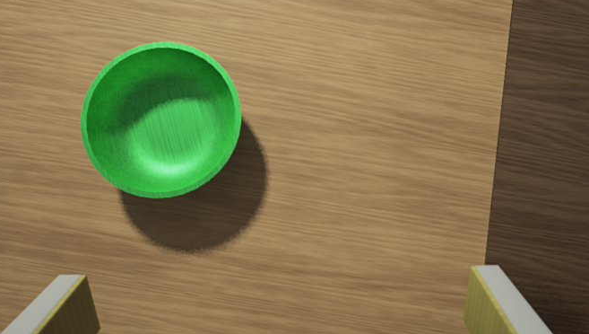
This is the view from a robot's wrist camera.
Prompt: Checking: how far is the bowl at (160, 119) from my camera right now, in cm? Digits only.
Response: 23.1

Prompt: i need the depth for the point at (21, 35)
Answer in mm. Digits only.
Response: 242

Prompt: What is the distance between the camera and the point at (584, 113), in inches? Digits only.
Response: 34.9

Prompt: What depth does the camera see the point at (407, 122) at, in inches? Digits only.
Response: 9.1

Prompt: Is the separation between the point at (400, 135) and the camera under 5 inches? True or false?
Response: false

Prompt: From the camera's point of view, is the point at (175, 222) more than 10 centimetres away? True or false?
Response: true

